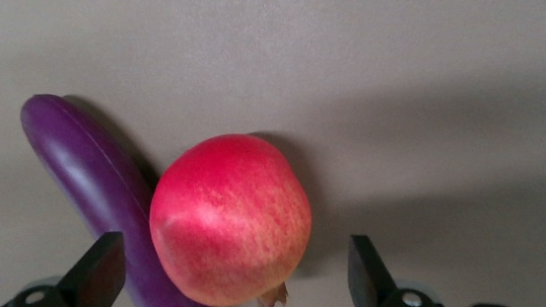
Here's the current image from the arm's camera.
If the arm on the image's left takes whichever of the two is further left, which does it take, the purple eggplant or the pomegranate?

the purple eggplant

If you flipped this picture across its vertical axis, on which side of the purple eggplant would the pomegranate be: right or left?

left

